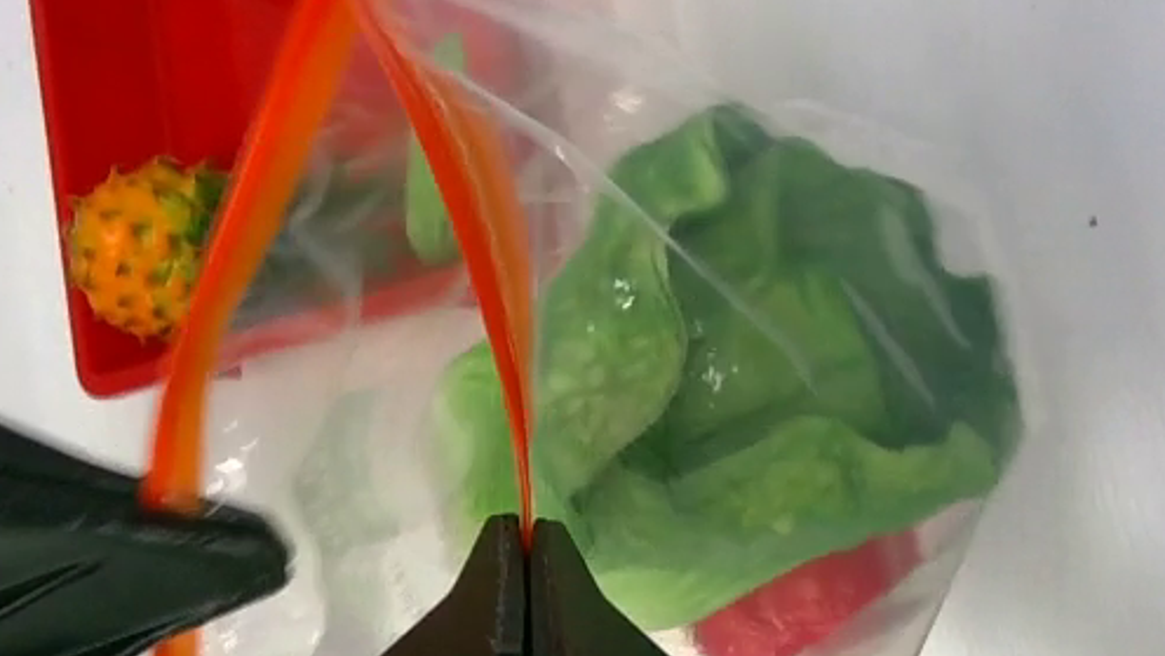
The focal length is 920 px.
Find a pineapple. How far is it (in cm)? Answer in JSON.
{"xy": [139, 231], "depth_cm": 45.9}
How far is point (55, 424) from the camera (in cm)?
64.4
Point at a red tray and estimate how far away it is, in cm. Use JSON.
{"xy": [156, 45], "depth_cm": 58.1}
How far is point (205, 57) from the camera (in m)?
0.56
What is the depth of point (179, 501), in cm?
18.8
